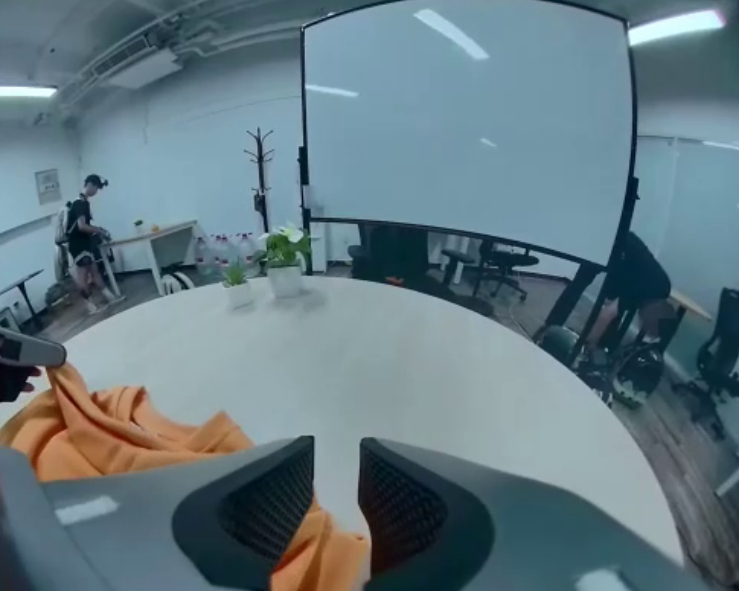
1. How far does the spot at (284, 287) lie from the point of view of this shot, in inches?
17.5
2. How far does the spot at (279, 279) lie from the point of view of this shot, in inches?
17.0
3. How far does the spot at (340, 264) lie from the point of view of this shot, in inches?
118.1
